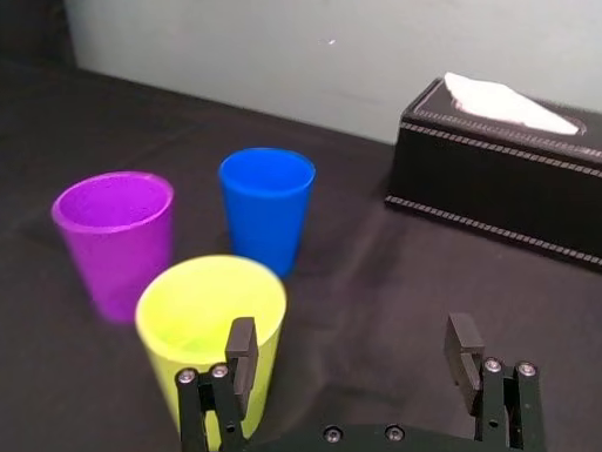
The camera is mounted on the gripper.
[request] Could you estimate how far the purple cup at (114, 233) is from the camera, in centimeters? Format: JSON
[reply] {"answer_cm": 24.6}
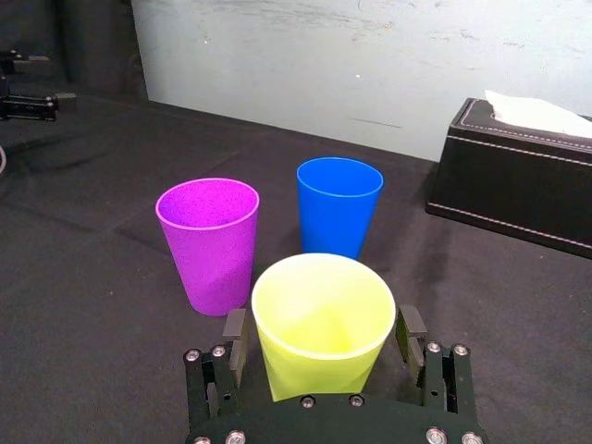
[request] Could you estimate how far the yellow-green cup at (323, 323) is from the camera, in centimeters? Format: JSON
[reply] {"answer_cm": 20.0}
